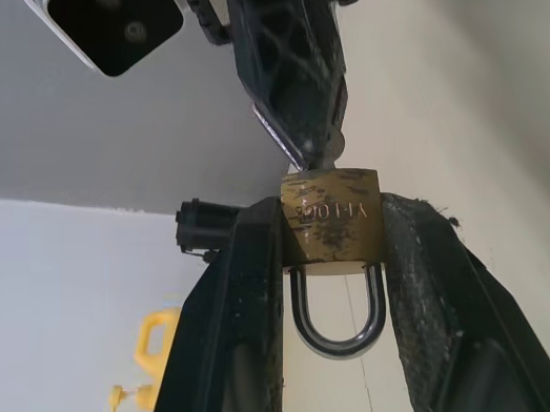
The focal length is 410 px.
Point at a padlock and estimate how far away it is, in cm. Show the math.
Location: (335, 237)
Edges: (331, 169), (337, 357)
Size in the image = sqrt((337 - 331)^2 + (357 - 169)^2) = 188 px
Physical size ≈ 4.2 cm
Distance = focal length * physical size / size in the image = 410 * 4.2 / 188 = 9.2 cm
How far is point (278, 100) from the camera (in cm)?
10.1
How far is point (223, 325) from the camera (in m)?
0.060
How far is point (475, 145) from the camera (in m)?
0.221
